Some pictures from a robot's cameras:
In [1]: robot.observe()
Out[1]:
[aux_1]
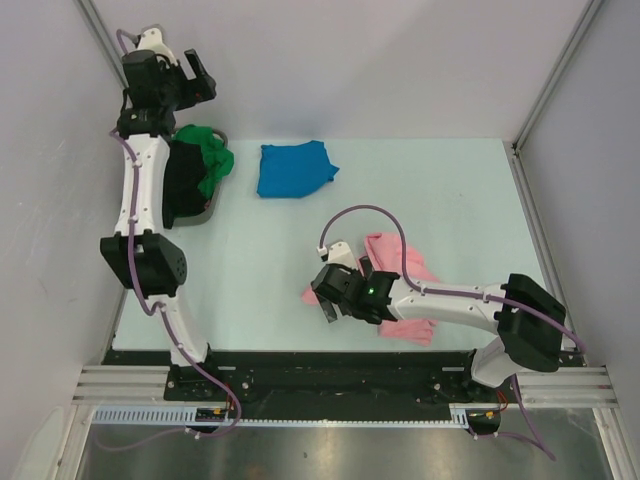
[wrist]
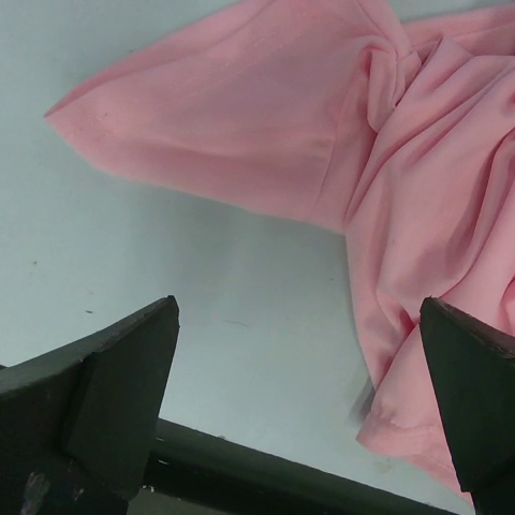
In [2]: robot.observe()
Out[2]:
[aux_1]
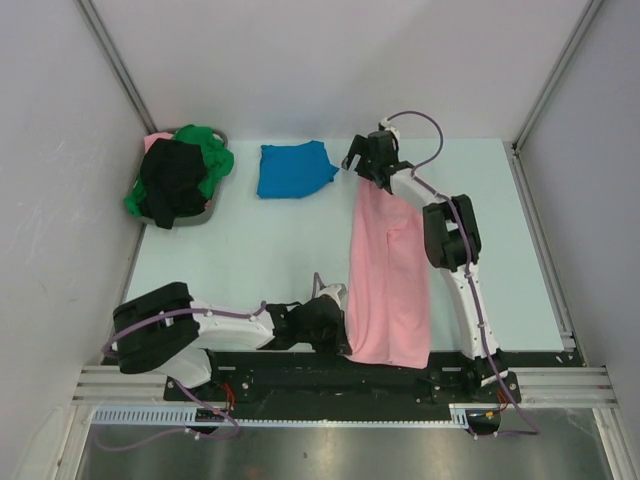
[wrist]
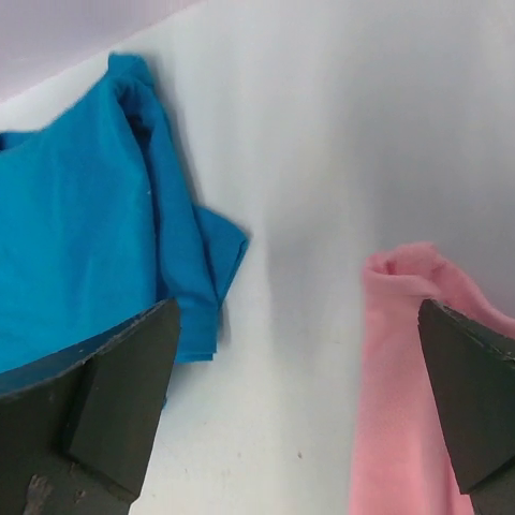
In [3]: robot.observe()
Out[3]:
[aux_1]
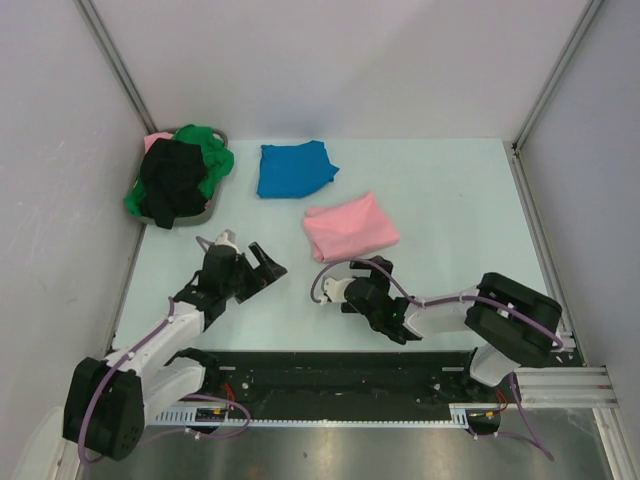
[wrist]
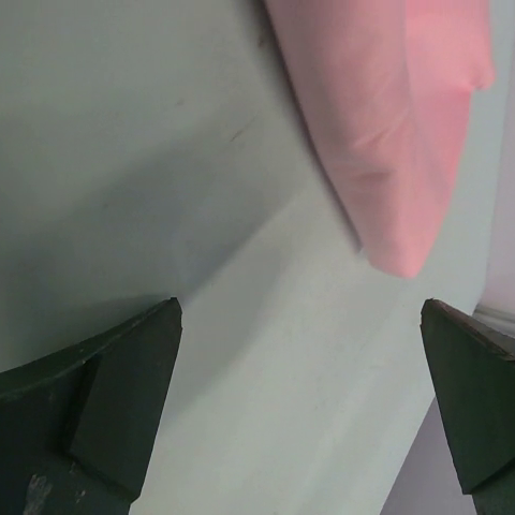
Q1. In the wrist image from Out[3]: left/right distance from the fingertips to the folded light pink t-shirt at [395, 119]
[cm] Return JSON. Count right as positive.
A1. {"right_cm": 3.9}

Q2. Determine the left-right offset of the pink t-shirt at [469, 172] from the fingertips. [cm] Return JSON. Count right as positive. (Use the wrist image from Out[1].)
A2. {"right_cm": 7.1}

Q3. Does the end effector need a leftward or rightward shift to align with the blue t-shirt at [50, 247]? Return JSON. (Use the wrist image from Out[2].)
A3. {"answer": "left"}

